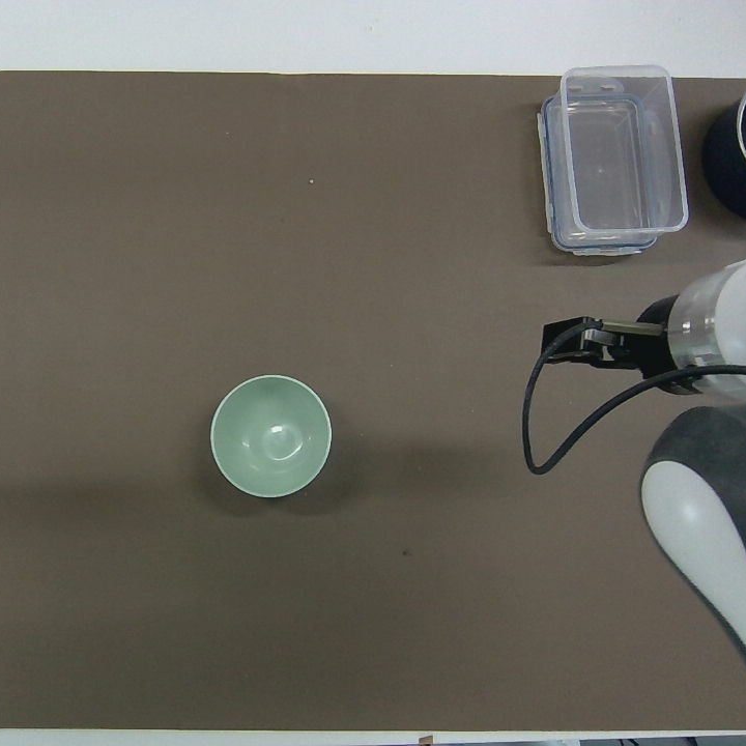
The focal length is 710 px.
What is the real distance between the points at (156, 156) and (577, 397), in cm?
59.3
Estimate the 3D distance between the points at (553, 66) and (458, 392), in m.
0.438
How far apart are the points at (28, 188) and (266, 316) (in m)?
0.339
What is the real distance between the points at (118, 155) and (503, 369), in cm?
54.3
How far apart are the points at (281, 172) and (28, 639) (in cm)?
63.4
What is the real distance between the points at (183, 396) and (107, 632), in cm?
28.7
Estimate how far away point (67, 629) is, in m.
0.823
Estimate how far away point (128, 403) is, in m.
0.854
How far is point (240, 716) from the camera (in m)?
0.813
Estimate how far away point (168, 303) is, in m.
0.874
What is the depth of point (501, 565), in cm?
83.7
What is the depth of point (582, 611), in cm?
82.3
